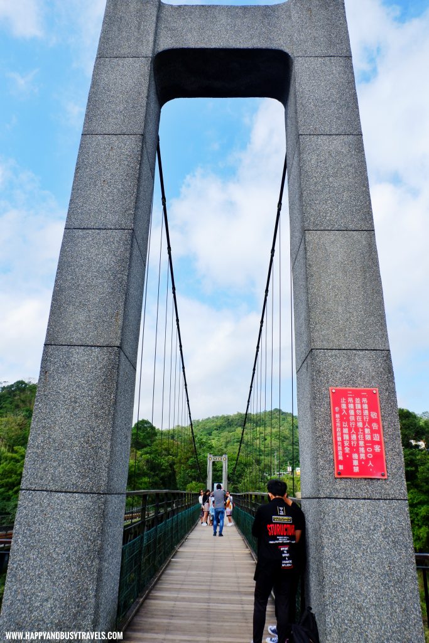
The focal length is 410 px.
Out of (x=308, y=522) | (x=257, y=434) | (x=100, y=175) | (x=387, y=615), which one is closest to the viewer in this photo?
(x=387, y=615)

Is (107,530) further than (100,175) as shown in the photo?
No

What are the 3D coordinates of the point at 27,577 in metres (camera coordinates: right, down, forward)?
(-0.94, 1.29, 2.07)

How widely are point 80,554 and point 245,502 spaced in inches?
231

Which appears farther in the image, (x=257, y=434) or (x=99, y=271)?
(x=257, y=434)

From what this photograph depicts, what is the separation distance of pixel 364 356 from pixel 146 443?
54.5 feet

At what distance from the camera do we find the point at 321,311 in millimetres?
2514

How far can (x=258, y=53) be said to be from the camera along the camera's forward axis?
327 cm

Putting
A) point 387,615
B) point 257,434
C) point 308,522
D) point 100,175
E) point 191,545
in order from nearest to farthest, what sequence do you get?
point 387,615 → point 308,522 → point 100,175 → point 191,545 → point 257,434

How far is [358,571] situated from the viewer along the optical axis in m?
2.04

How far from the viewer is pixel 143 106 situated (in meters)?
3.04

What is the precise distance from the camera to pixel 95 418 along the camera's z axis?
2.32 meters

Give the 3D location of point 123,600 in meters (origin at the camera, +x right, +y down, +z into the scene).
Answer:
(-0.56, 1.71, 2.52)

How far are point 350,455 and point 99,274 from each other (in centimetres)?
184

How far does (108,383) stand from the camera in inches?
93.8

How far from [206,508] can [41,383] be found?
1009 cm

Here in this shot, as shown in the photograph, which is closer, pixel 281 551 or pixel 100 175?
pixel 281 551

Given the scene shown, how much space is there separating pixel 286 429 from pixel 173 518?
6779mm

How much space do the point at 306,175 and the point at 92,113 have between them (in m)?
1.64

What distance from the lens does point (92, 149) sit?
9.70ft

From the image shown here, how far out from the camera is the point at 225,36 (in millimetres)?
3291

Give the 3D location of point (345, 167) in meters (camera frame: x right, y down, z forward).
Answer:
(0.91, -1.08, 2.87)

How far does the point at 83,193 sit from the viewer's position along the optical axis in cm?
284
